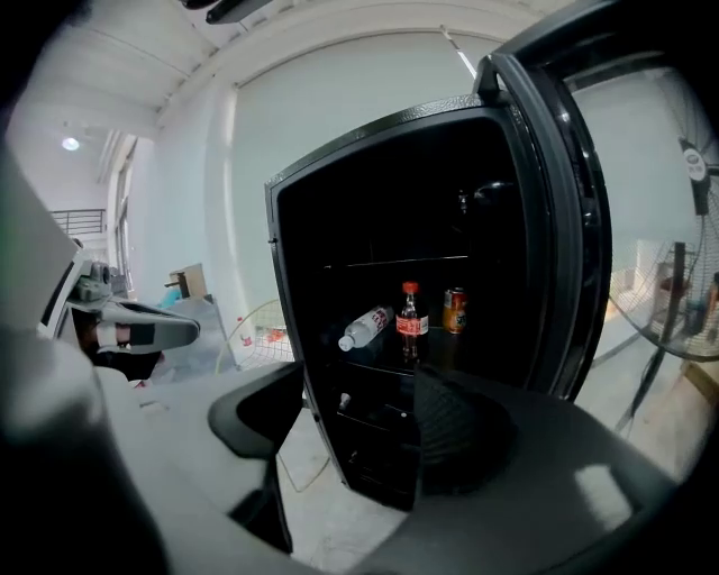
Which has the lower depth value, the orange can located at [455, 311] or the soda bottle located at [411, 320]? The soda bottle.
Hey, which is nearer the camera, pixel [224, 157] or pixel [321, 339]? Pixel [321, 339].
What distance separates pixel [225, 251] from the camera? Roughly is fine. Write numbers in words. Ninety-five centimetres.
Quick one: depth of pixel [225, 174]? Roughly is fine. Write numbers in words. Ninety-one centimetres.
